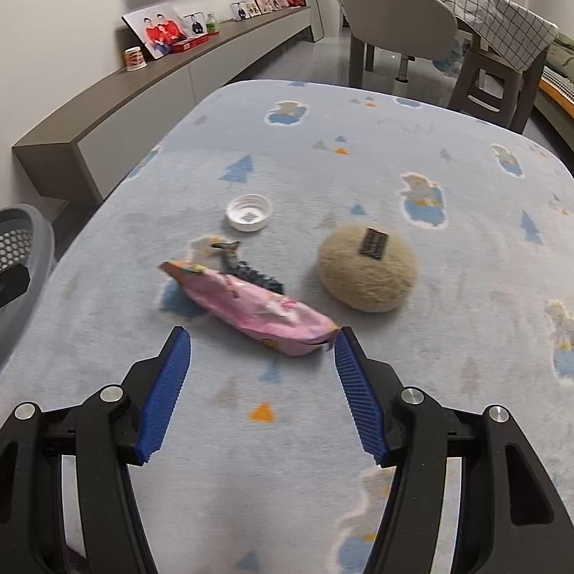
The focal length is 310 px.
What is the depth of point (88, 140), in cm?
59.9
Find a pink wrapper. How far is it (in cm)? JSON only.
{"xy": [286, 325], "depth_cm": 19.9}
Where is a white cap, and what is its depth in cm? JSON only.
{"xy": [248, 212], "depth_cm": 28.4}
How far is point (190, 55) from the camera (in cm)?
88.8
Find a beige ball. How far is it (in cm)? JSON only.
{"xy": [365, 282], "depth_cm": 19.6}
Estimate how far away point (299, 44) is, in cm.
228.4
